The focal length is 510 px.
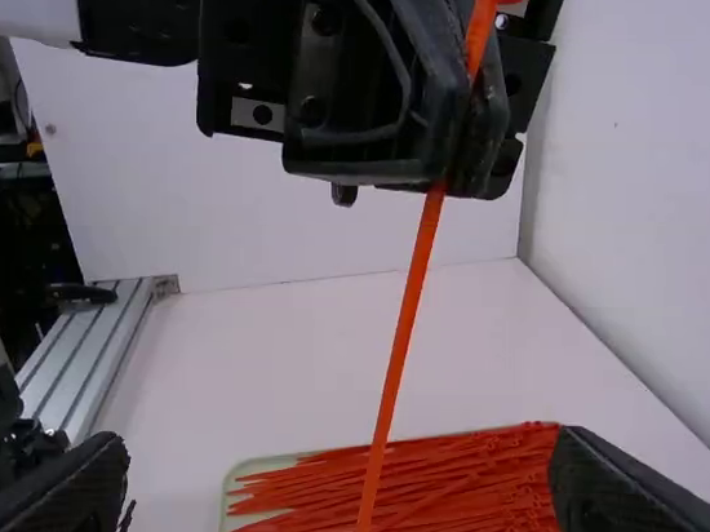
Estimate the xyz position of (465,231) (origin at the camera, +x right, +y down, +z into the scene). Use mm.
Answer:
(195, -60, 904)

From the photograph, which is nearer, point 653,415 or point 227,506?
point 227,506

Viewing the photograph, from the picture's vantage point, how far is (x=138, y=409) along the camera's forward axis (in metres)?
0.607

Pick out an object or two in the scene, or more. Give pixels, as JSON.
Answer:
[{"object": "strap", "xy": [402, 345]}]

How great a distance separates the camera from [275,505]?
1.562 ft

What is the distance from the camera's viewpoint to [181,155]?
774 mm

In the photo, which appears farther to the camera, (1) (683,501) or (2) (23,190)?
(2) (23,190)

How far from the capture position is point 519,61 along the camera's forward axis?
15.6 cm

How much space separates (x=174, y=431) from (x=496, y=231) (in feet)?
2.057

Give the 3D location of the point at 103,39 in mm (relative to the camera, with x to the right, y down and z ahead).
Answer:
(-104, -94, 207)

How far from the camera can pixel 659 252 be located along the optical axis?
24.14 inches

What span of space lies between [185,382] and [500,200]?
1.946 ft

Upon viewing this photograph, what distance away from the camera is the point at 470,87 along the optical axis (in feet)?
0.268

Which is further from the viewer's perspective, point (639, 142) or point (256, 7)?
point (639, 142)

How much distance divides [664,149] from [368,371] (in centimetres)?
44.0

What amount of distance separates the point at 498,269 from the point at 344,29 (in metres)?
0.827

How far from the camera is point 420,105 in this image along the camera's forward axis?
9.0cm

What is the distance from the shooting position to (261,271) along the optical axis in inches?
34.33
